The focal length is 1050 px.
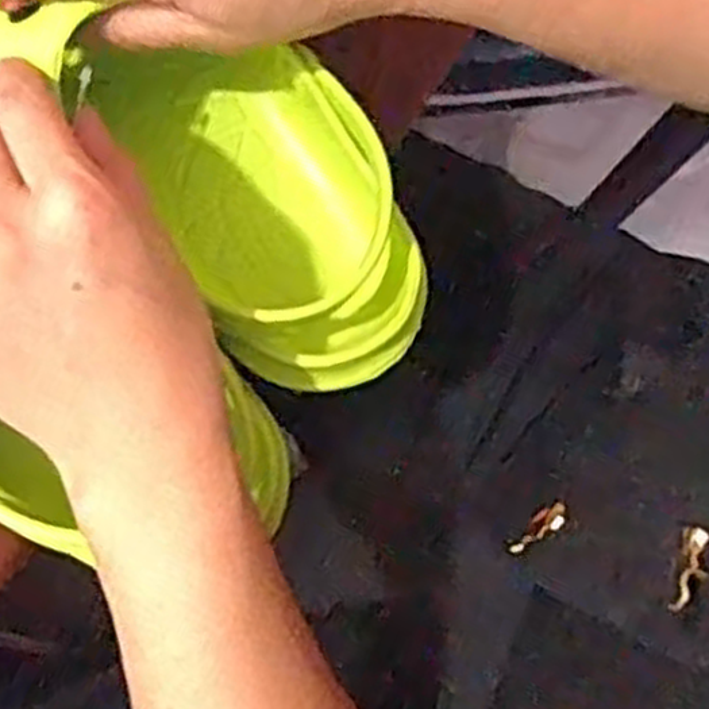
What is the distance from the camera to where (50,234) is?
0.29 meters

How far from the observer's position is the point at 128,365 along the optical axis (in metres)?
0.30

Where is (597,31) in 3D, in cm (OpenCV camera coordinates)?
(8.7, -11.7, 38.2)

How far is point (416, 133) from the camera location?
0.56 m

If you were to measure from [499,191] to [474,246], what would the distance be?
34 millimetres

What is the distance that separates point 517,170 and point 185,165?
0.21 meters

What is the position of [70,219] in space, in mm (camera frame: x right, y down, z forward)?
(-81, -38, 288)

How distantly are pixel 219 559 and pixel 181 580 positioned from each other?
0.01 metres

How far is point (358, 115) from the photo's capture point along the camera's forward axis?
1.269ft

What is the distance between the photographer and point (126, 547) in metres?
0.32

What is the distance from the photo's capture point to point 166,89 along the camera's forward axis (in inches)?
16.86

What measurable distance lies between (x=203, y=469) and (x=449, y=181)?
0.29 meters

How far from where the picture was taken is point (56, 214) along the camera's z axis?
0.943ft

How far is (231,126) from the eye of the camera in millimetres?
421

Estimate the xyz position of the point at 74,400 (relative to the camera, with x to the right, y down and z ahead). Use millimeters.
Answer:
(-84, 14, 307)

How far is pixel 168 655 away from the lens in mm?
319
